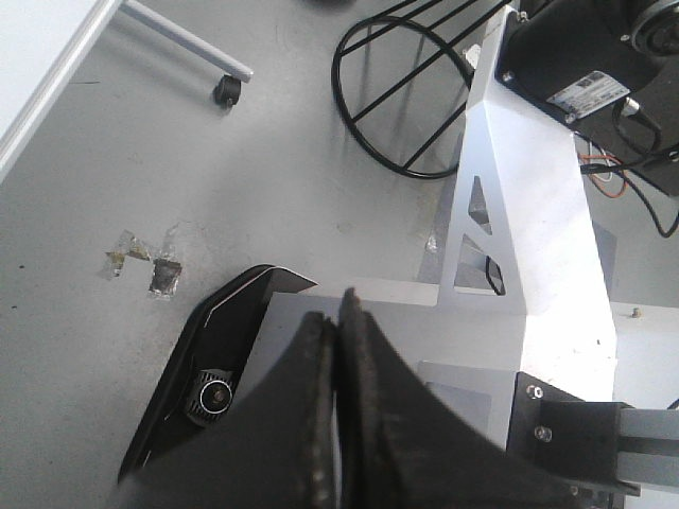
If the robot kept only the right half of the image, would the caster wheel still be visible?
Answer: no
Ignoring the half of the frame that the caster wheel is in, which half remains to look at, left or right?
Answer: right
